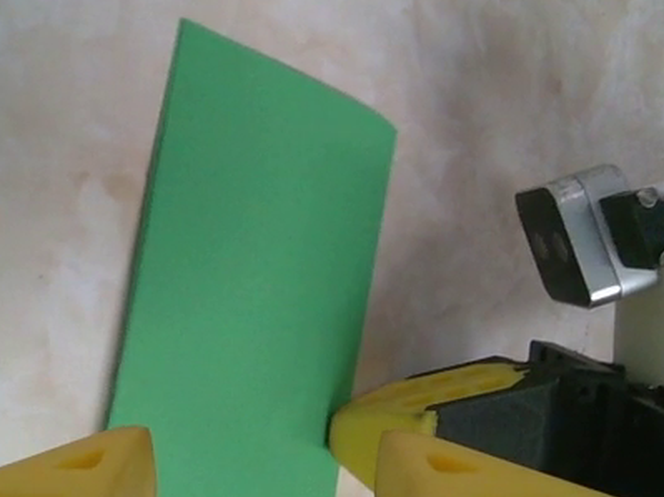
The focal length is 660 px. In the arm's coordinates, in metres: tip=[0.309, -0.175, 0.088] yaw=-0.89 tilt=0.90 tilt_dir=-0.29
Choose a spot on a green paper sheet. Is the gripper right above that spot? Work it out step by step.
Green paper sheet: at (268, 172)
Spot straight below the gripper: (24, 377)
Gap right in the image ≈ 0.074 m
Gap up in the image ≈ 0.050 m
Image right, in the arm's axes = (cos(yaw), sin(yaw)) = (cos(-0.89), sin(-0.89)) = (0.629, -0.777)
Image up, in the arm's axes = (-sin(yaw), cos(yaw)) = (0.777, 0.629)
Move = gap right × image right + gap up × image up = 0.074 × (0.629, -0.777) + 0.050 × (0.777, 0.629) = (0.085, -0.026) m
Target = tip + move = (0.309, -0.175) + (0.085, -0.026) = (0.394, -0.201) m
Distance to move = √(0.085² + (-0.026)²) = 0.089 m
Lined up (within 0.02 m)? 0.089 ≥ 0.02, so no
